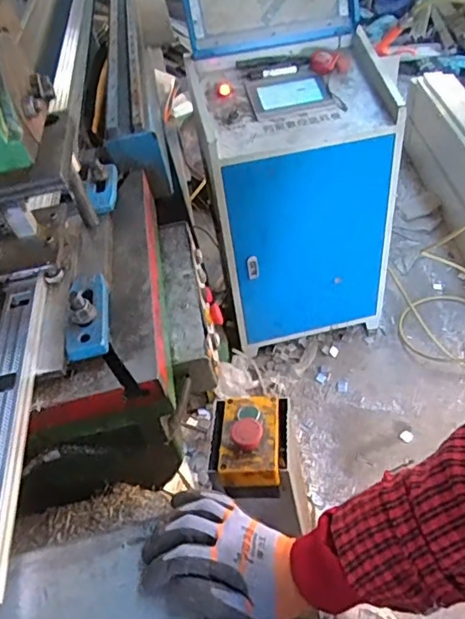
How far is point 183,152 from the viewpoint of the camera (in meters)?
2.11

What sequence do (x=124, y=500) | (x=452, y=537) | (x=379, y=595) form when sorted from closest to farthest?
(x=452, y=537) → (x=379, y=595) → (x=124, y=500)

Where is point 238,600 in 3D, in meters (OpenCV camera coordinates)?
(0.006, 0.243, 0.449)

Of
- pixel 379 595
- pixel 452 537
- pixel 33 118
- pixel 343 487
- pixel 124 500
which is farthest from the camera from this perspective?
pixel 343 487

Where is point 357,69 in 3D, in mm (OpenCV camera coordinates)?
(319, -615, 1279)

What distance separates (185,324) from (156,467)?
0.26 metres

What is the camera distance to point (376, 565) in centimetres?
41.8

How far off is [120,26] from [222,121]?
0.41 meters

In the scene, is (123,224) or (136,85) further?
(136,85)

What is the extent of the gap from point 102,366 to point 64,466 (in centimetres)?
27.5

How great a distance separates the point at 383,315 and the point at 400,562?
1.40 meters

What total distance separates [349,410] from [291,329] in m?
0.30

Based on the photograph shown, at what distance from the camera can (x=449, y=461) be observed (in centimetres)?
39.2

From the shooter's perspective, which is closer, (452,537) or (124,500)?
(452,537)

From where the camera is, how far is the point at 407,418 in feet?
4.94

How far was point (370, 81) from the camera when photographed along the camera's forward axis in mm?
1224

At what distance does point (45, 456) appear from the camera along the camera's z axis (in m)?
0.76

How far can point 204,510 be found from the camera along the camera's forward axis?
0.49m

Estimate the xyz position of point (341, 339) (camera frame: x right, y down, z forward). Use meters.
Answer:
(0.358, 0.098, 1.691)

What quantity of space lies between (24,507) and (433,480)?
665 millimetres

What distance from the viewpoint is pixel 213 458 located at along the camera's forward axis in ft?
2.11

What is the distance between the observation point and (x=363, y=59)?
50.58 inches

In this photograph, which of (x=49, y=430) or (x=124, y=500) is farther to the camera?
(x=124, y=500)
